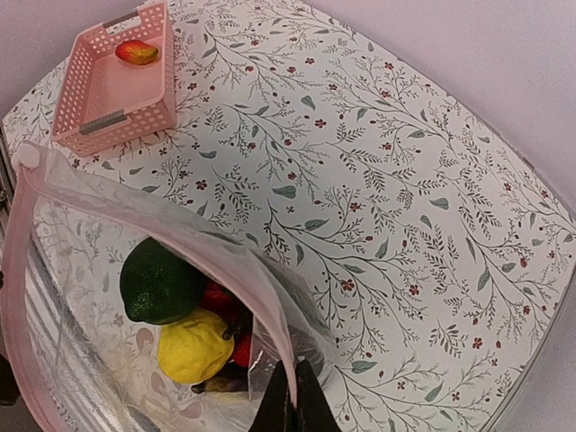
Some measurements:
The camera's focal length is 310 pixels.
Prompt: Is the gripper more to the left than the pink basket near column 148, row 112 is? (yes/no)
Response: no

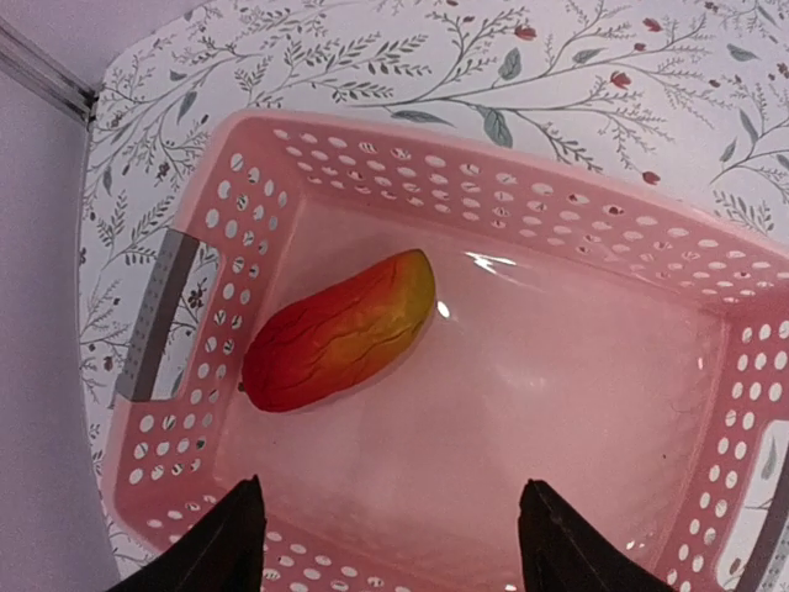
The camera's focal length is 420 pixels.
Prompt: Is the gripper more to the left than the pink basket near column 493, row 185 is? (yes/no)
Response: yes

